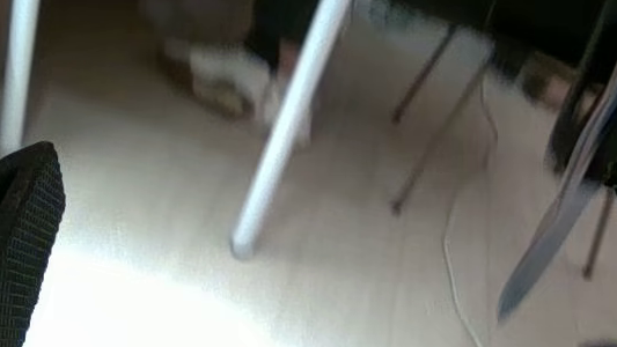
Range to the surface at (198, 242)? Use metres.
The depth is 1.369 m.
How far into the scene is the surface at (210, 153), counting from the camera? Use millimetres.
About 1579 mm.
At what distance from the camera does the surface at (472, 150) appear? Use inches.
It's 79.9 in away.
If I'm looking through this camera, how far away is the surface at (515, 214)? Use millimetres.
1882 mm.
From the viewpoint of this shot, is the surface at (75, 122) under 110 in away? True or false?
True.
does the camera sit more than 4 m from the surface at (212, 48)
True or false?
False.
